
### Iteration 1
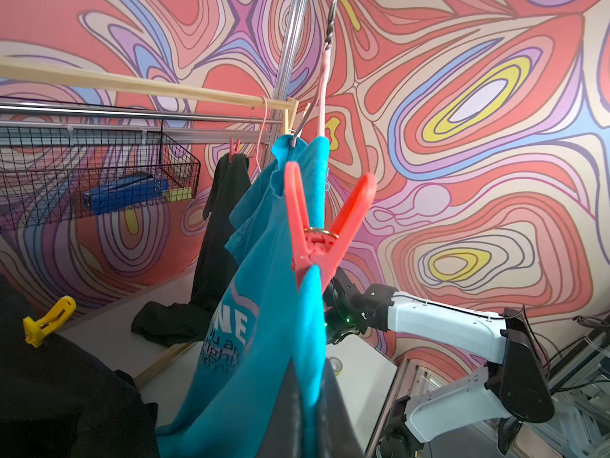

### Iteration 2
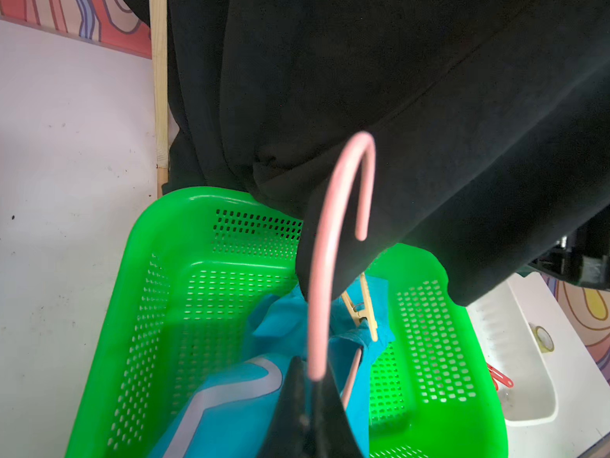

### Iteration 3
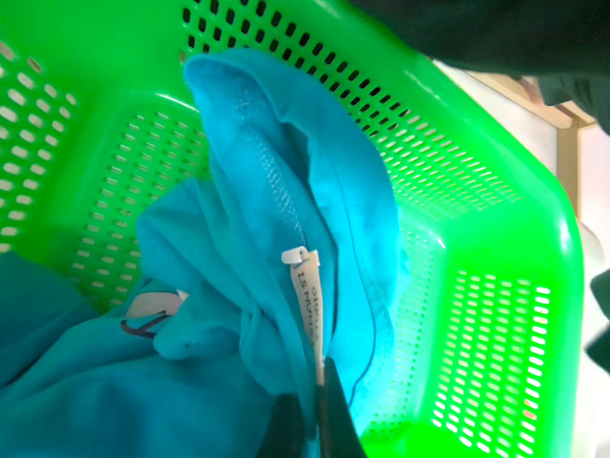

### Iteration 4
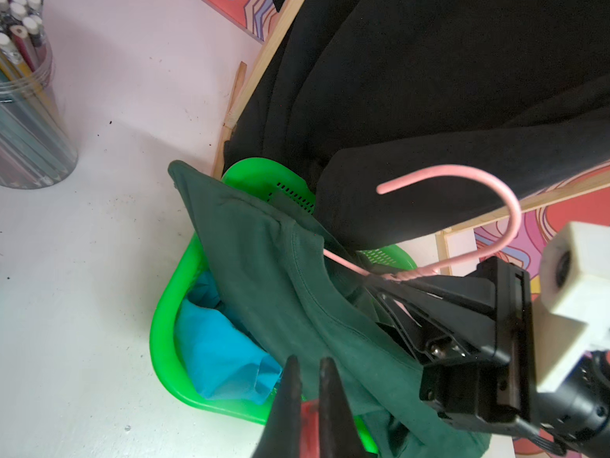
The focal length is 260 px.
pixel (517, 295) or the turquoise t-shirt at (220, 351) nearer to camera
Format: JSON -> {"value": "pixel (517, 295)"}
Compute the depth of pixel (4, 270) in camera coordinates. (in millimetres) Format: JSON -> {"value_mm": 249}
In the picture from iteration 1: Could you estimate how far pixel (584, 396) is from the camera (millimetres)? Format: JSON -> {"value_mm": 932}
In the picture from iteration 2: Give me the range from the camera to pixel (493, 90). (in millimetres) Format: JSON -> {"value_mm": 95}
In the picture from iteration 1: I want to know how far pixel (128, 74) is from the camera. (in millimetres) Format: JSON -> {"value_mm": 555}
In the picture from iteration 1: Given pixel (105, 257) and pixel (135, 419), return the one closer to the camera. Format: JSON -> {"value": "pixel (135, 419)"}
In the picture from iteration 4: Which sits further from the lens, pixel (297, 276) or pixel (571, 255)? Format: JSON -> {"value": "pixel (297, 276)"}
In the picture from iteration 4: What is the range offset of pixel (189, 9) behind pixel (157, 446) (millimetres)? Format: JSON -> {"value_mm": 191}
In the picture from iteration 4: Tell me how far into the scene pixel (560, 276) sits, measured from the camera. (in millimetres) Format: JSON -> {"value_mm": 125}
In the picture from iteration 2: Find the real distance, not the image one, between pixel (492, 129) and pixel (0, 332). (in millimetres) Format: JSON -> {"value_mm": 383}
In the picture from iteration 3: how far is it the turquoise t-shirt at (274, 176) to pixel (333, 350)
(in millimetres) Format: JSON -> {"value_mm": 61}
